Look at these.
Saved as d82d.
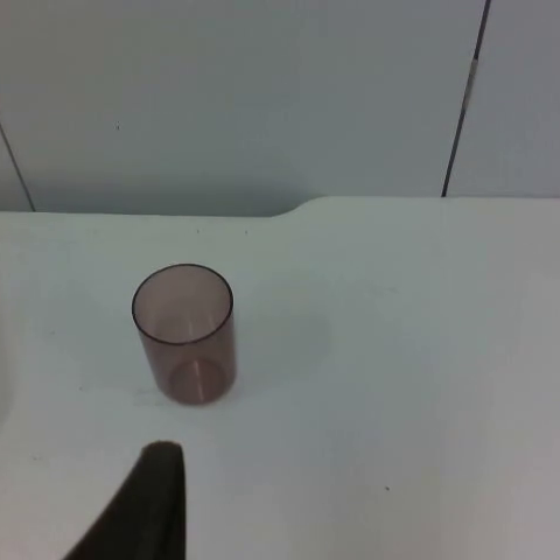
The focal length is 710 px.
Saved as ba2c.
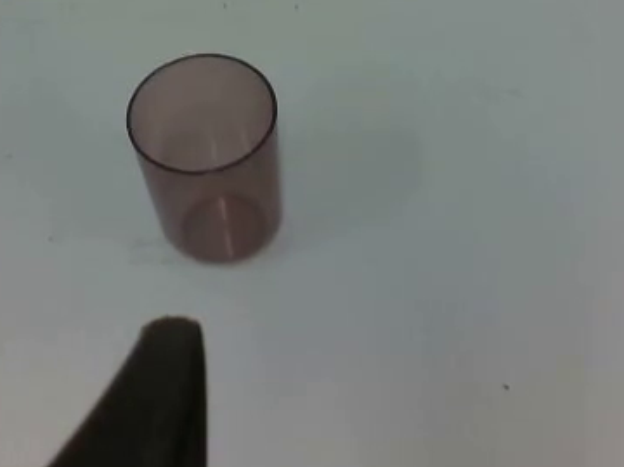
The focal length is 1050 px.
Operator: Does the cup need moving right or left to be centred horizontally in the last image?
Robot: right
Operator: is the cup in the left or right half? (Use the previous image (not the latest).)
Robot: left
